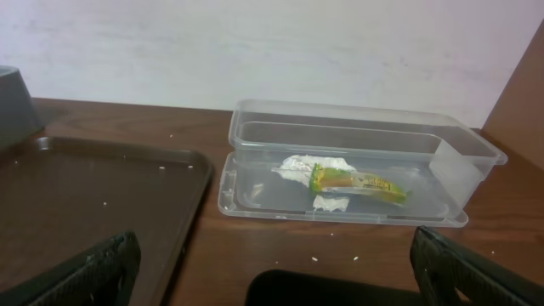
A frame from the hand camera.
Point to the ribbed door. not in frame
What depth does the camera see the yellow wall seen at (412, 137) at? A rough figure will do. not visible
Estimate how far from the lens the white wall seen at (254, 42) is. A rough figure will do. 527 mm
